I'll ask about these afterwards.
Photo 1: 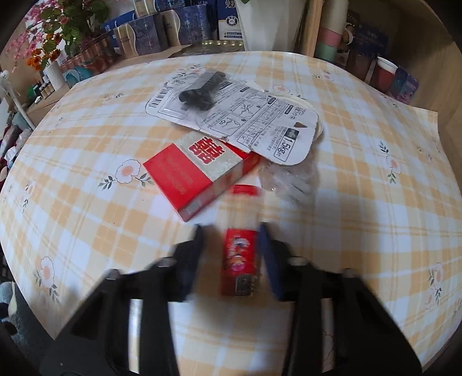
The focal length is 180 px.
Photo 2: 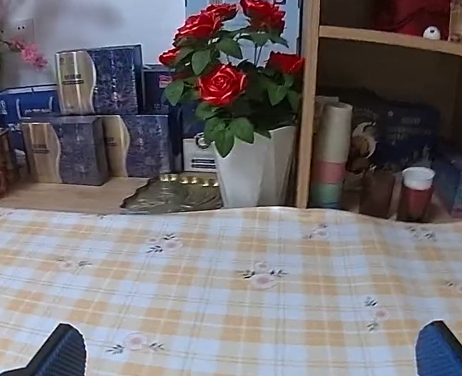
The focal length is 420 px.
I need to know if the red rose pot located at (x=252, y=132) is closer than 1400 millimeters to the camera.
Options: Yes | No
Yes
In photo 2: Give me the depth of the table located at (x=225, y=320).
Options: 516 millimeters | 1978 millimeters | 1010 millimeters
516 millimeters
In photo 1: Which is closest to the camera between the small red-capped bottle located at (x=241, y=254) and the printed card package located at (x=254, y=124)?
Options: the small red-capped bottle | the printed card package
the small red-capped bottle
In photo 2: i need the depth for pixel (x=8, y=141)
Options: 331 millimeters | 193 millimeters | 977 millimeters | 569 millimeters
977 millimeters
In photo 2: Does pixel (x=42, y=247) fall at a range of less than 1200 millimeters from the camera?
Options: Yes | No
Yes
